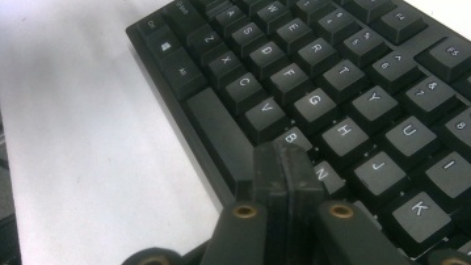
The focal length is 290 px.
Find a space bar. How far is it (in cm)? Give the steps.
Position in the image: (223, 138)
Edges: (207, 148), (239, 128)
Size in the image = sqrt((239 - 207)^2 + (148 - 128)^2) = 38 px
Real size ≈ 1.7 cm
Depth = focal length * real size / size in the image = 290 * 1.7 / 38 = 13.0 cm
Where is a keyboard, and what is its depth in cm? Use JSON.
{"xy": [324, 70], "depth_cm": 13.0}
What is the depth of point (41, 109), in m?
0.177
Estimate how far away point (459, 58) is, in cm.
11.7
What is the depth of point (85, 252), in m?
0.129
